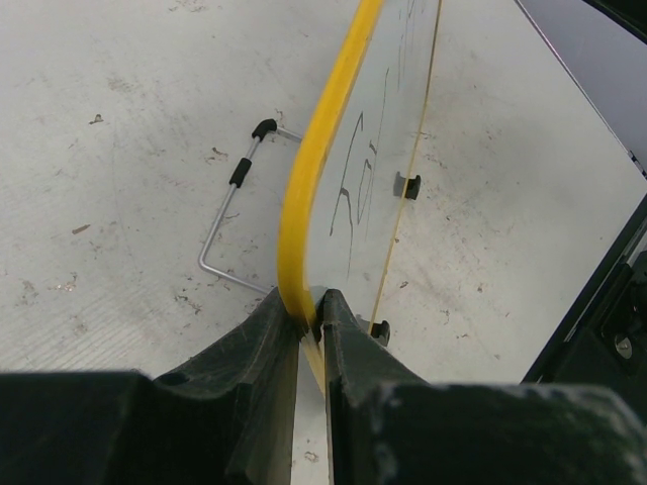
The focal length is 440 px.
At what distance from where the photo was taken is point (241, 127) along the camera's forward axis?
1.297 feet

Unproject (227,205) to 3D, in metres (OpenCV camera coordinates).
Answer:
(-0.079, -0.031, 0.364)

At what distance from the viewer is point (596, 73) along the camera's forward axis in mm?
727

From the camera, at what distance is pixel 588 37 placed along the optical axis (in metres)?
0.711

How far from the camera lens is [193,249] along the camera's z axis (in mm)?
342

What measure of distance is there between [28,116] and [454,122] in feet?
1.408

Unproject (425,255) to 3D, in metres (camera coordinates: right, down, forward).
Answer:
(0.102, 0.013, 0.440)

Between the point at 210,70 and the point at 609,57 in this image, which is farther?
the point at 609,57

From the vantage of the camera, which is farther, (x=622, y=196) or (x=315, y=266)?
(x=622, y=196)

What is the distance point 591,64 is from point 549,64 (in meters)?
0.123

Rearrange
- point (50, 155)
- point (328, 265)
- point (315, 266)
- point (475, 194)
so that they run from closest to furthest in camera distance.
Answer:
1. point (315, 266)
2. point (328, 265)
3. point (50, 155)
4. point (475, 194)

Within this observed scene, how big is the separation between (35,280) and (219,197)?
14.5 centimetres

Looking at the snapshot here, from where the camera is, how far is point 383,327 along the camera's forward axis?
1.274 ft

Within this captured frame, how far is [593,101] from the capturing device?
0.749 metres

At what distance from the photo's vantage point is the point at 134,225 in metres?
0.328

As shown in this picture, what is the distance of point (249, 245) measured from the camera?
36.2 centimetres

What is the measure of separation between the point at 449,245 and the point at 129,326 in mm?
314
